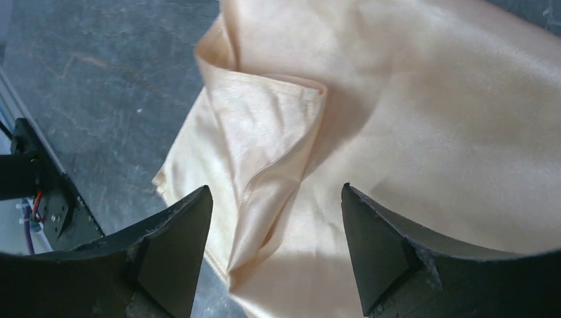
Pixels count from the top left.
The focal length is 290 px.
teleop check: sideways distance from claw to the cloth at <390, 96> (centimetres)? Probably 6.5 cm to the right.
How far past the fingertips, in the pointing direction, is the cloth at <390, 96> (centimetres)? Close to 4.9 cm.
